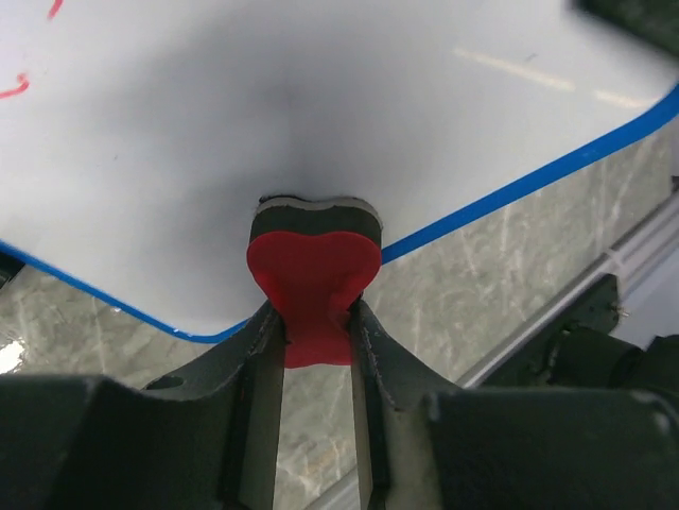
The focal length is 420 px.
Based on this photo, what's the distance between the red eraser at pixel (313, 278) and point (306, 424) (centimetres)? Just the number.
18.9
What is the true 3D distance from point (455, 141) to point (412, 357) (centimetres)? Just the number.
5.3
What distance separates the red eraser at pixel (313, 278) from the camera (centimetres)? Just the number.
12.5
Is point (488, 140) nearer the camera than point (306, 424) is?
Yes.
